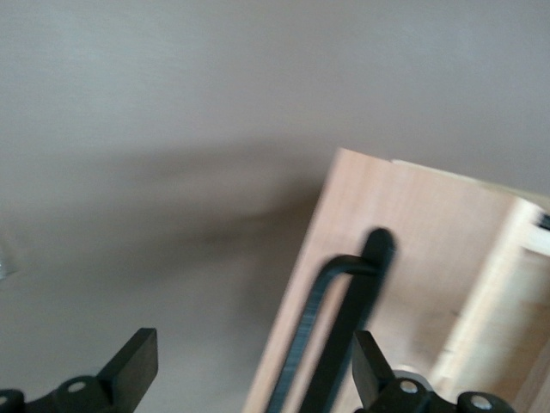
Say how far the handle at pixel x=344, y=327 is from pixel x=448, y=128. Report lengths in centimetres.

41.1 cm.

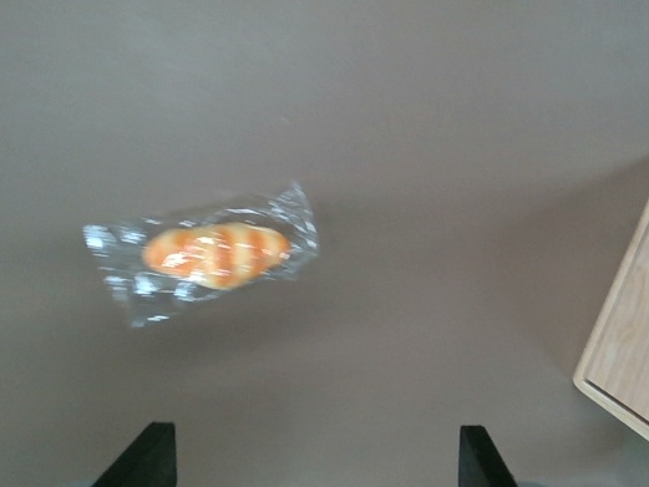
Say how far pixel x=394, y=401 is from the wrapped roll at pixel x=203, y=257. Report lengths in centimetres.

29.4 cm.

